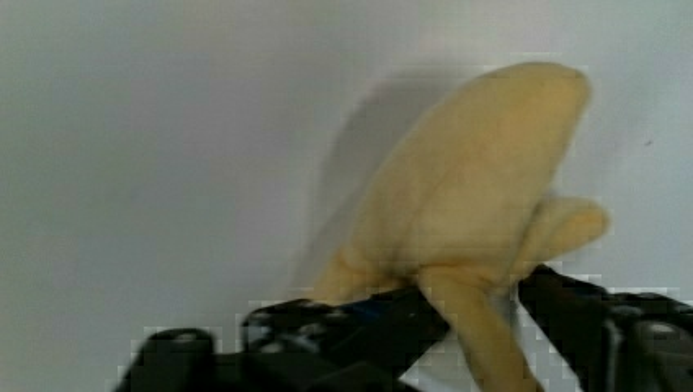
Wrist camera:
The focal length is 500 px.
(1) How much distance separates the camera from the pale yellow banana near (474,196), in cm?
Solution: 13.9 cm.
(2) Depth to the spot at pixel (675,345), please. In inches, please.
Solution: 4.0 in.
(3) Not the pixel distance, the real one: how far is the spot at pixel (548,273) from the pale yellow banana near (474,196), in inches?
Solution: 1.4 in.
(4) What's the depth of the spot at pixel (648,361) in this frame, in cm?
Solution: 9.9 cm.
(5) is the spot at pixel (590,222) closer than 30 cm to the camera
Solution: Yes.
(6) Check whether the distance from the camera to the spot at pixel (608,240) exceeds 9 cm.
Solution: Yes.
